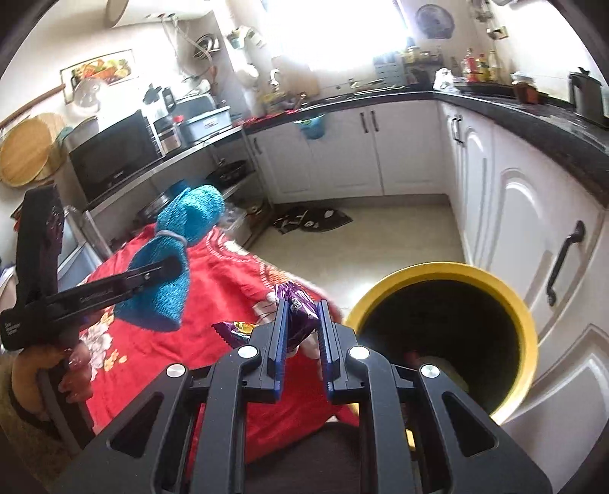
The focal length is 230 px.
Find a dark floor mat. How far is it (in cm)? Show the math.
Position in the image: (312, 220)
Edge pixels: (275, 220), (351, 217)
Size in the image = √((351 - 275)² + (220 - 217)²) = 76 px
True size ≈ 55.4 cm
Depth = focal length · true size / size in the image = 230 · 55.4 / 76 = 167.7 cm
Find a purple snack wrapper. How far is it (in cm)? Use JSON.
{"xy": [299, 308], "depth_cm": 11.7}
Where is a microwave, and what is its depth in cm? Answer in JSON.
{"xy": [114, 156], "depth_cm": 68.2}
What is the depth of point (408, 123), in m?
1.058
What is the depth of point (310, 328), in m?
0.113
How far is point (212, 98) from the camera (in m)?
1.365
